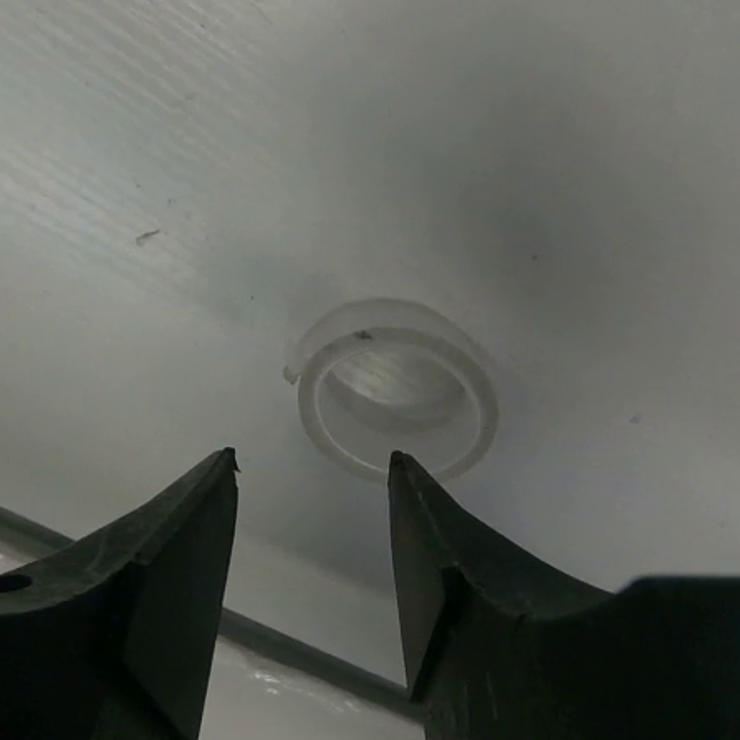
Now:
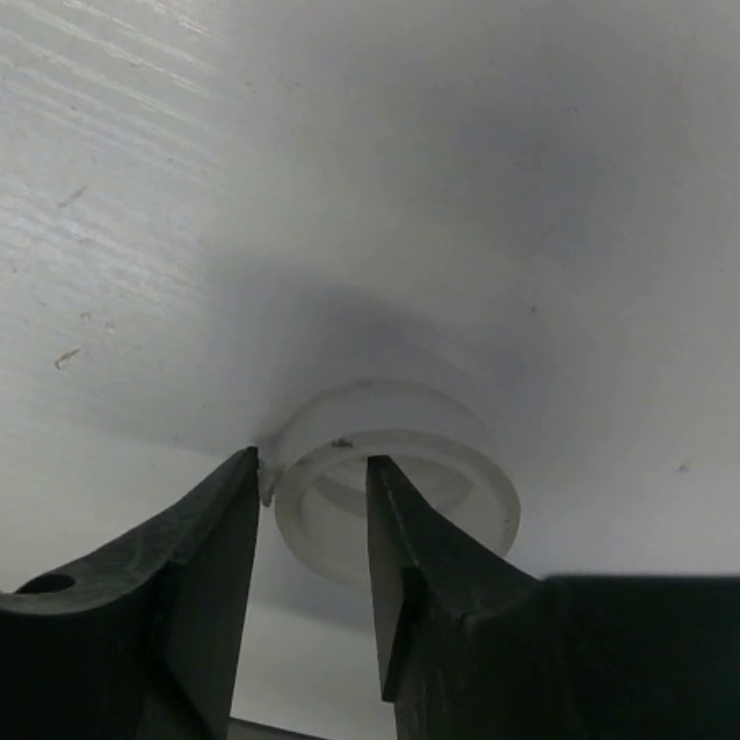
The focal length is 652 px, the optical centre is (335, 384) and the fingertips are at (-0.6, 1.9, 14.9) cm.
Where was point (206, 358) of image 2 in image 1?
[261, 256]
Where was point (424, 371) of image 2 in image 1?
[436, 298]
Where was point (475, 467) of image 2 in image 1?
[468, 376]
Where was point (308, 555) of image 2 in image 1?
[318, 435]
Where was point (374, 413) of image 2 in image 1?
[391, 320]
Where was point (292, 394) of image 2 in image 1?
[325, 298]
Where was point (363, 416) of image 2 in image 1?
[381, 321]
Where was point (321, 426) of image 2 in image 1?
[347, 325]
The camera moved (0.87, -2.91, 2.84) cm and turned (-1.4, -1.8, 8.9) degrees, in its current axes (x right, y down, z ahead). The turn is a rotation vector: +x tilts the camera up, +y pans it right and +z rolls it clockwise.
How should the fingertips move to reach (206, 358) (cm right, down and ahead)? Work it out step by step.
Match in image 1: (261, 256)
Lens distortion: small
With the camera's turn undone = (261, 256) rotated by (1.4, 1.8, -8.9) degrees = (261, 251)
Parallax in y = 251 − 358 = -107 px
Pixels from centre = 251 − 384 = -133 px
Depth = (focal length × move down − pixels from centre × move ahead) ÷ parallax = (652 × (-2.91) − (-133) × 2.84) ÷ (-107) = (-1897.32 − (-377.72)) ÷ (-107) = -1519.6 ÷ (-107) = 14.2 cm
Right of the camera = (x − centre x) × depth ÷ focal length = (206 − 335) × 14.2 ÷ 652 = -2.8 cm
Down from the camera = (y − centre y) × depth ÷ focal length = (358 − 384) × 14.2 ÷ 652 = -0.6 cm
Offset = (right, down, depth) − fingertips = (-2.8, -0.6, 14.2) − (-0.6, 1.9, 14.9) = (-2.2, -2.5, -0.7) cm
Is that point where the fingertips would close? no
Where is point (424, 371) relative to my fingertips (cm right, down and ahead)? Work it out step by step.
Match in image 1: (436, 298)
Lens distortion: small
With the camera's turn undone = (436, 298) rotated by (1.4, 1.8, -8.9) degrees = (441, 265)
Parallax in y = 265 − 371 = -106 px
Pixels from centre = 265 − 384 = -119 px
Depth = (focal length × move down − pixels from centre × move ahead) ÷ parallax = (652 × (-2.91) − (-119) × 2.84) ÷ (-106) = (-1897.32 − (-337.96)) ÷ (-106) = -1559.36 ÷ (-106) = 14.7 cm
Right of the camera = (x − centre x) × depth ÷ focal length = (424 − 335) × 14.7 ÷ 652 = 2.0 cm
Down from the camera = (y − centre y) × depth ÷ focal length = (371 − 384) × 14.7 ÷ 652 = -0.3 cm
Offset = (right, down, depth) − fingertips = (2.0, -0.3, 14.7) − (-0.6, 1.9, 14.9) = (2.6, -2.2, -0.2) cm
Is that point where the fingertips would close? no
